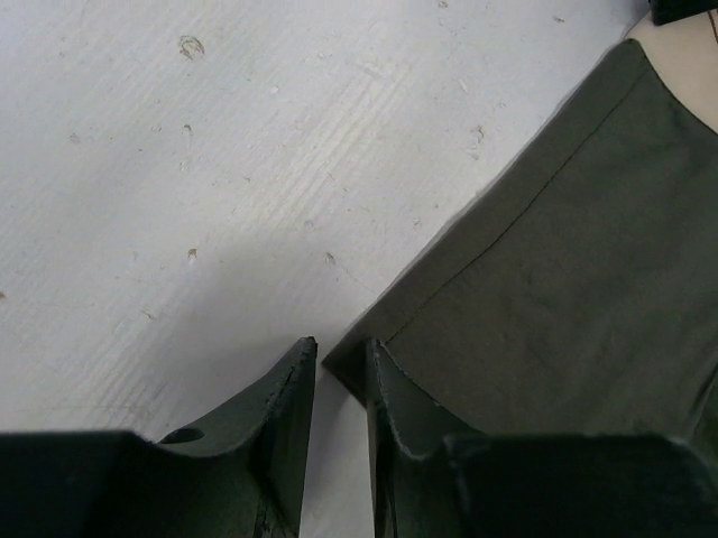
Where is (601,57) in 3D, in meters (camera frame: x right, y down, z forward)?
(0.098, -0.089, 0.179)

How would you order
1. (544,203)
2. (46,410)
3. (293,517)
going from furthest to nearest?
(544,203) → (46,410) → (293,517)

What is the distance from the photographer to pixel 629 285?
0.601 ft

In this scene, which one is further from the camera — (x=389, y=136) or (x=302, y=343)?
(x=389, y=136)

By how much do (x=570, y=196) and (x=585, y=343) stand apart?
0.060m

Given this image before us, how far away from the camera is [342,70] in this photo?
0.154 metres

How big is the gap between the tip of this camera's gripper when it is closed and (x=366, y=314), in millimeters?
16

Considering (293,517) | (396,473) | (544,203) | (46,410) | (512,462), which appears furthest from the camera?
(544,203)

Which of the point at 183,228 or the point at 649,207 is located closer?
the point at 183,228

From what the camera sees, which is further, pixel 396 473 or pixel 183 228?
pixel 183 228

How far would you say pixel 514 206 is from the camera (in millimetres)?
171

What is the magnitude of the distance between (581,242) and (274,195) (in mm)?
123

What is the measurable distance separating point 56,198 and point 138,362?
57 mm

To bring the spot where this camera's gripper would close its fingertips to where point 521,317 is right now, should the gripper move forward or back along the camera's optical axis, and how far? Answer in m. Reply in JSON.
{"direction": "forward", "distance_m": 0.024}

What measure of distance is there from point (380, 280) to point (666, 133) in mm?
142

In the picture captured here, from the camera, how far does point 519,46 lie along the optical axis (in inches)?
6.71

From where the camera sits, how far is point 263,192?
0.148m

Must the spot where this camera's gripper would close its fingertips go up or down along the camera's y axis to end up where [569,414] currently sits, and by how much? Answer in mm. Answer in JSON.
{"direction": "down", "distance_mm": 33}

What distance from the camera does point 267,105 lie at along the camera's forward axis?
0.486 feet

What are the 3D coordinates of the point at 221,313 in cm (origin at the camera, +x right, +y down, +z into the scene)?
(-4.8, 1.4, 14.6)

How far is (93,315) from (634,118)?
219 millimetres

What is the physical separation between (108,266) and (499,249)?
0.451 ft

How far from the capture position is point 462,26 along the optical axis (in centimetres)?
16.4

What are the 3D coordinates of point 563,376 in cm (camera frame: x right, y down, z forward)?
(8.0, 4.2, 17.7)

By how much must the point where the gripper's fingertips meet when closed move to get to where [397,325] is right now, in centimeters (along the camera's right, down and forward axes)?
(2.0, -0.5, 1.2)

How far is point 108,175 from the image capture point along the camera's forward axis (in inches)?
5.39

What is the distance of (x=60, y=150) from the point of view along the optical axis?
134mm
